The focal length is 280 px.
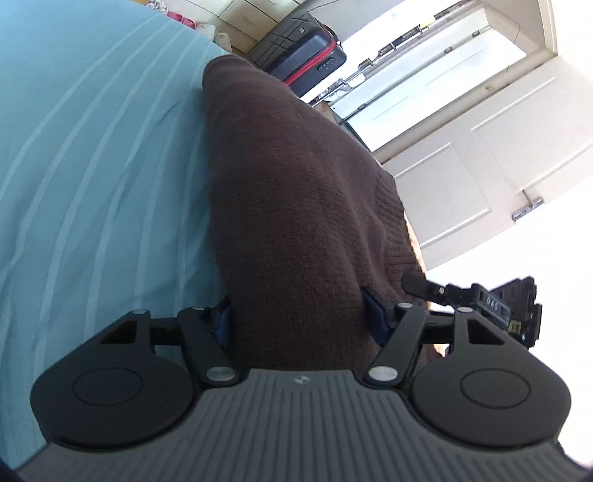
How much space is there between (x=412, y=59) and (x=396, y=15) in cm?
152.8

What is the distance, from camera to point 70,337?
0.279 ft

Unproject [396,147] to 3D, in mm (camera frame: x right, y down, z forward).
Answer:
(741, -705, 1961)

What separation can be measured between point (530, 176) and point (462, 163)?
0.499m

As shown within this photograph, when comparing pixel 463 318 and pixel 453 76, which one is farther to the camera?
pixel 453 76

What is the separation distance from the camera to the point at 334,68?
3.234 ft

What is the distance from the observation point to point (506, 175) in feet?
4.509

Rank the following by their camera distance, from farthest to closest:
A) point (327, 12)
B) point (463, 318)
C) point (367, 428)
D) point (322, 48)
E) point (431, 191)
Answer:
1. point (431, 191)
2. point (327, 12)
3. point (322, 48)
4. point (463, 318)
5. point (367, 428)

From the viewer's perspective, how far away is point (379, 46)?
1116 mm

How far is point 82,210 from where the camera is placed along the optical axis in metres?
0.114

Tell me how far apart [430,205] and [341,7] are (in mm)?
1367

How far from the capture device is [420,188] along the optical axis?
5.776ft

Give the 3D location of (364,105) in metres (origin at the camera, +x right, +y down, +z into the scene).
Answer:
(0.681, -1.400, 2.615)

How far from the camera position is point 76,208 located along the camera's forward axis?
111mm

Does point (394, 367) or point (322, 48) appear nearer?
point (394, 367)

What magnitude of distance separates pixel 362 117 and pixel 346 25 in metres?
1.605

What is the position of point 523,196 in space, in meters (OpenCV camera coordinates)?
(1.392, -0.264, 1.290)

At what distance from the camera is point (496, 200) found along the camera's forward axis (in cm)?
140.9

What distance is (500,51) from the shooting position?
1.557m

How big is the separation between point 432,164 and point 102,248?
1.990 metres

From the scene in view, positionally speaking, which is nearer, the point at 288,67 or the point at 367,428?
the point at 367,428

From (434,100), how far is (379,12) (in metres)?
1.428

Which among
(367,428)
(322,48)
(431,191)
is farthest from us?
(431,191)
